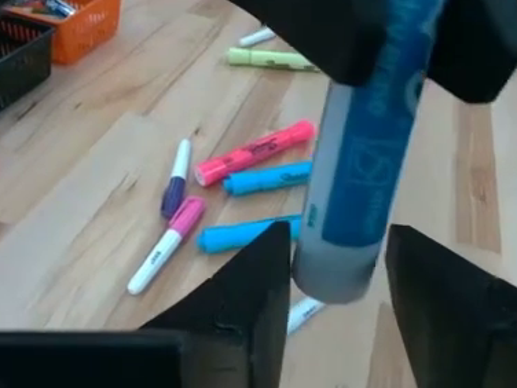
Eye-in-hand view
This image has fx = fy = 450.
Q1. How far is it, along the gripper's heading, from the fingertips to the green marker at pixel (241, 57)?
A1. 41.5 centimetres

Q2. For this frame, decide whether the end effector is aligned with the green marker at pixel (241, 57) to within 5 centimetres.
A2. no

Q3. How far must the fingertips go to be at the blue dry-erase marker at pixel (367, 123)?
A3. 3.9 centimetres

